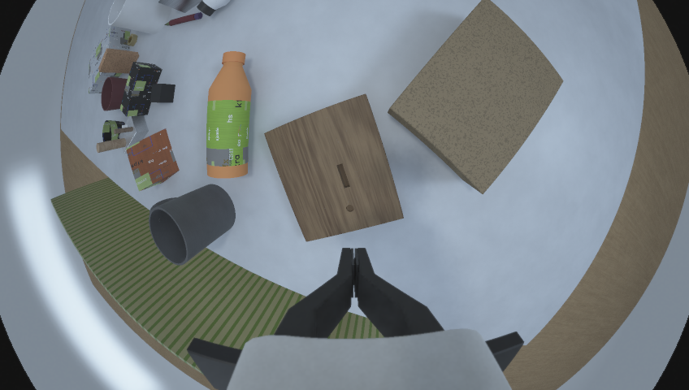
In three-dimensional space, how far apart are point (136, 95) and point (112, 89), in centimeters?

approx. 9 cm

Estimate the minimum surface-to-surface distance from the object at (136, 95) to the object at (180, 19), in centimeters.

approx. 8 cm

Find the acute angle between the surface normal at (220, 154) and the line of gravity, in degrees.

approx. 20°

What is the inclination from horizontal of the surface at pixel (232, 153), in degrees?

approx. 52°

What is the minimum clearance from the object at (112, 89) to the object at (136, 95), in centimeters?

approx. 4 cm

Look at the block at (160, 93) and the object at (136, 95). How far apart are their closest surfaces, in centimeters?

approx. 3 cm

